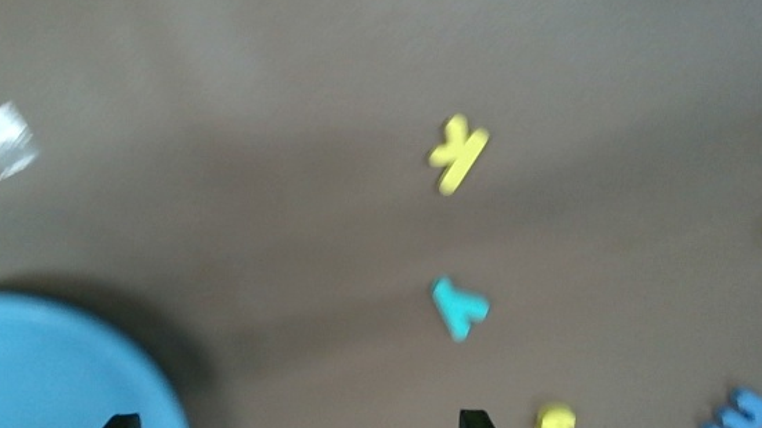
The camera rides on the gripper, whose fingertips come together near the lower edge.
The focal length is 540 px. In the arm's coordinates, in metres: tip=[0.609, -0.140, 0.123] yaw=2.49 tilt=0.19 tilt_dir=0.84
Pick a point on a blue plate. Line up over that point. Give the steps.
Blue plate: at (14, 406)
Going straight down, the gripper lands at: (321, 266)
Error right in the image ≈ -0.182 m
Error up in the image ≈ -0.081 m
Image right, in the arm's axes = (cos(yaw), sin(yaw)) = (cos(2.49), sin(2.49)) = (-0.795, 0.606)
Image up, in the arm's axes = (-sin(yaw), cos(yaw)) = (-0.606, -0.795)
Move = error right · image right + error up · image up = -0.182 · (-0.795, 0.606) + (-0.081) · (-0.606, -0.795) = (0.194, -0.046) m
Goal = tip + move = (0.609, -0.140) + (0.194, -0.046) = (0.803, -0.186) m
Length of the move = √(0.194² + (-0.046)²) = 0.199 m
Lined up before the move (within 0.02 m)? 0.199 ≥ 0.02, so no
